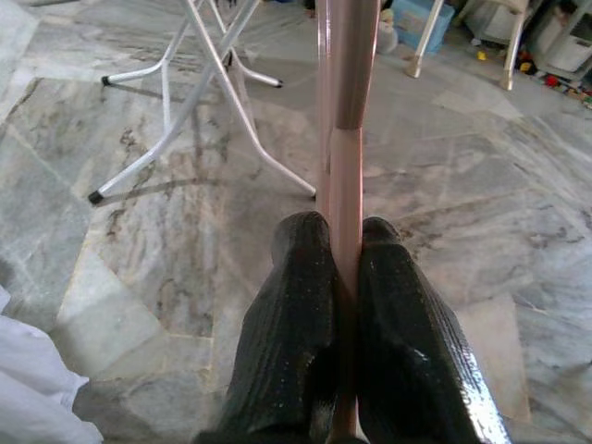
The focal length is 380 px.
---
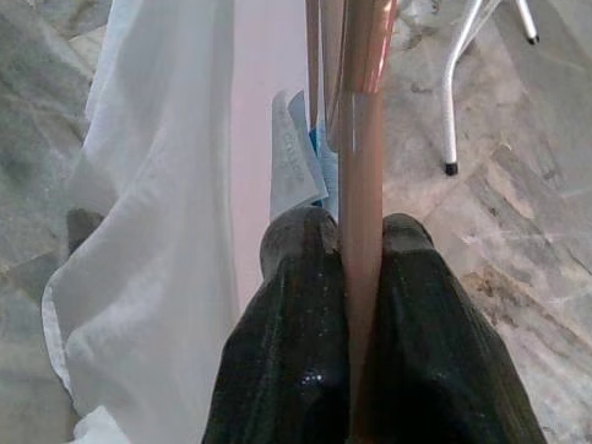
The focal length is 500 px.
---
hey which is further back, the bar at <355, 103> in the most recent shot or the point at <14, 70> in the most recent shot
the point at <14, 70> in the most recent shot
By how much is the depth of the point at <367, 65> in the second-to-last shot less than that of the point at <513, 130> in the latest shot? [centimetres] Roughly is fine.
119cm
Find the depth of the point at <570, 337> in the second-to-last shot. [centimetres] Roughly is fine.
about 102cm
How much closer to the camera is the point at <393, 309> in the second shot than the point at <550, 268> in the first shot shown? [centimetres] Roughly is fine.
110cm
